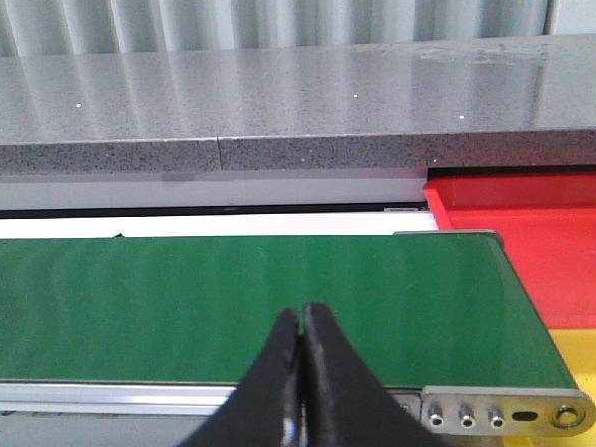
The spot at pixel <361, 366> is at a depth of nine centimetres.
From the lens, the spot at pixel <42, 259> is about thirty-seven centimetres away.
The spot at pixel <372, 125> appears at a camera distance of fifty-two centimetres.
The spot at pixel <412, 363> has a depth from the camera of twenty-five centimetres.
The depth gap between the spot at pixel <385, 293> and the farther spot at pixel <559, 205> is twenty centimetres.
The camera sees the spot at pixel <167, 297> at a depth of thirty-two centimetres.
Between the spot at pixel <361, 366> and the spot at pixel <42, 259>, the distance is thirty-five centimetres.
